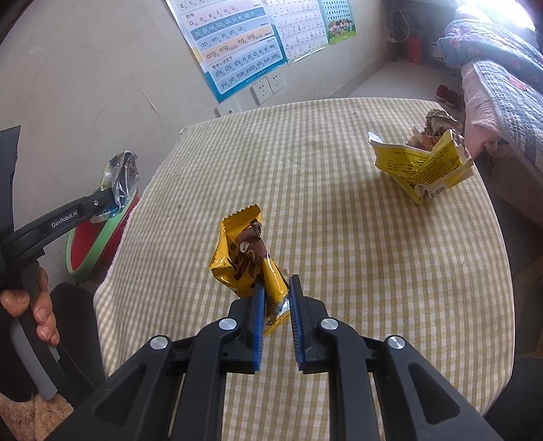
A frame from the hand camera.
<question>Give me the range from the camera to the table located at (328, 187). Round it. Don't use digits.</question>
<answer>Twenty-four centimetres.</answer>
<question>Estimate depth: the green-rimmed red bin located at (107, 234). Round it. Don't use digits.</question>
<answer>Twenty-nine centimetres.</answer>
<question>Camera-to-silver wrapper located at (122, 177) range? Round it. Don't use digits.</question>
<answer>Nineteen centimetres.</answer>
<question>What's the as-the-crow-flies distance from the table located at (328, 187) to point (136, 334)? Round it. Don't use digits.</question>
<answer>Twenty-nine centimetres.</answer>
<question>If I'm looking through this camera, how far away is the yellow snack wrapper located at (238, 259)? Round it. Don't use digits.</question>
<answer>Eleven centimetres.</answer>
